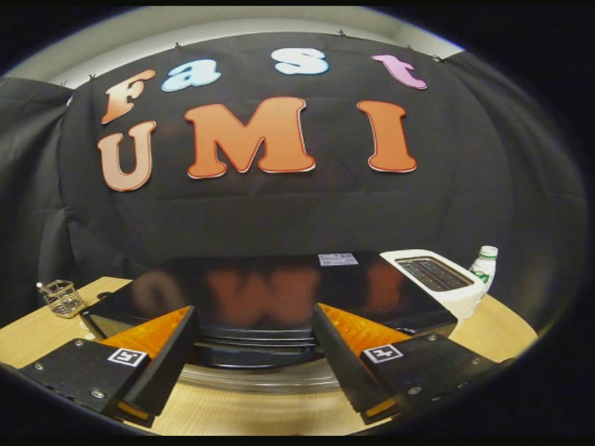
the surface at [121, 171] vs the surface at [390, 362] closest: surface at [390, 362]
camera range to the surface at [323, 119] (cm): 63.8
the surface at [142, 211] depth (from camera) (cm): 68.3
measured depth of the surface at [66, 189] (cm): 63.0
